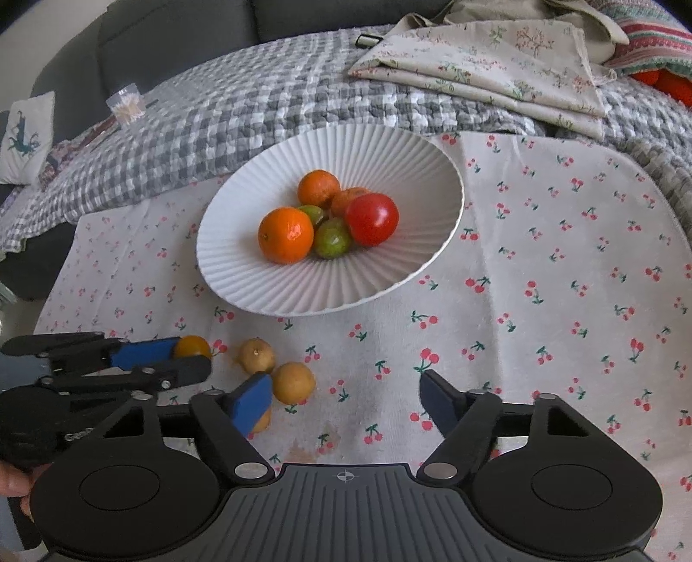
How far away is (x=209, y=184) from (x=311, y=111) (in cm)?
15.0

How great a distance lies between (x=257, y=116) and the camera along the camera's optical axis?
32.9 cm

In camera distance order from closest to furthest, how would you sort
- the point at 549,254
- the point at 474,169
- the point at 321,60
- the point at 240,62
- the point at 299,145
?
the point at 549,254 < the point at 474,169 < the point at 299,145 < the point at 321,60 < the point at 240,62

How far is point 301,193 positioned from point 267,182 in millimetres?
51

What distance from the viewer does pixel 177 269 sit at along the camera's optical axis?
293mm

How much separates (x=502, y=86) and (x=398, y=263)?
257 mm

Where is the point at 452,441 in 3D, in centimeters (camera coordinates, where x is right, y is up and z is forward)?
(2.4, -3.3, 6.7)

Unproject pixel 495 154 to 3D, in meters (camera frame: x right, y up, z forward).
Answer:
(0.140, 0.136, 0.261)

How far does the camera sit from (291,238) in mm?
217

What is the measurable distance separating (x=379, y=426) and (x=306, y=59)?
53.1 centimetres

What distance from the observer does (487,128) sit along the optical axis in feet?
0.861

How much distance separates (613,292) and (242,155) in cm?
39.0

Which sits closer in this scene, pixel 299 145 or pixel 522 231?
pixel 522 231

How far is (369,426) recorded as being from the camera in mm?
180

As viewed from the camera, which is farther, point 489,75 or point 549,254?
point 489,75

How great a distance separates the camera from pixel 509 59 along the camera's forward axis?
303 mm

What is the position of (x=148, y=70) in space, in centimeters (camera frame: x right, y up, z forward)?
(-59.2, 68.2, 64.3)

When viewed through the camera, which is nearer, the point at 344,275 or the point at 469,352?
the point at 469,352

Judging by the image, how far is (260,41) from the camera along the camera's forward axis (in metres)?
0.615

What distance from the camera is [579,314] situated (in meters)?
0.181

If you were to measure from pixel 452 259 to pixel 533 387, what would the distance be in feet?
0.360

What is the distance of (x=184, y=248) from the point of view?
1.004ft

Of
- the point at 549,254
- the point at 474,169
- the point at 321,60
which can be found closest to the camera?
the point at 549,254
